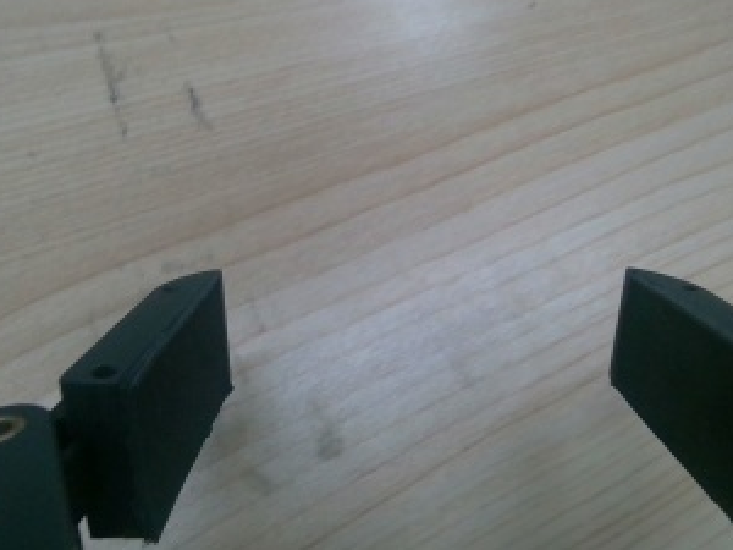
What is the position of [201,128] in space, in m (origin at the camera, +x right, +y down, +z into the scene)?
(-0.046, -0.041, 0.149)

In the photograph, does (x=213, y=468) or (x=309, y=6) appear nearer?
(x=213, y=468)

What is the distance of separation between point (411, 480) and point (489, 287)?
5.1 centimetres

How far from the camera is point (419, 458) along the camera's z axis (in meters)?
0.12

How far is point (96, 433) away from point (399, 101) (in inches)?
4.94

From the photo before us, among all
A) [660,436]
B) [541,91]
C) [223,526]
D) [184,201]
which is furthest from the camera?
[541,91]

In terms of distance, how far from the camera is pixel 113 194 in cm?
13.7

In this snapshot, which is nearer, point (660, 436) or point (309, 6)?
point (660, 436)

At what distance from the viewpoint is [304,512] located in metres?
0.11

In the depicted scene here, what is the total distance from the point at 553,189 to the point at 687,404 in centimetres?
8.2

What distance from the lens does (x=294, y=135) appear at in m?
0.15

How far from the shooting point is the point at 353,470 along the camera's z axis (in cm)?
11.4

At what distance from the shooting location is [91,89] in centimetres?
15.1

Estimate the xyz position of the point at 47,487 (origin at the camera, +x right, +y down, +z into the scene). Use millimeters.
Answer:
(-32, 21, 52)

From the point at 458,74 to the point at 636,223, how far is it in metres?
0.07

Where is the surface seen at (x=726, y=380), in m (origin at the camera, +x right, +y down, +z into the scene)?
(0.049, 0.014, 0.072)

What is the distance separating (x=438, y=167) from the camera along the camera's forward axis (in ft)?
0.49

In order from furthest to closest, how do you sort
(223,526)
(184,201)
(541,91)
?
(541,91), (184,201), (223,526)

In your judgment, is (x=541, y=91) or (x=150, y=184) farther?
(x=541, y=91)

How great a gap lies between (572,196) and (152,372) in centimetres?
12.2

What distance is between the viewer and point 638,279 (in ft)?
0.29

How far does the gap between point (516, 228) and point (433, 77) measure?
5.6 cm

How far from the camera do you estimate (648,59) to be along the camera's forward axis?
174mm
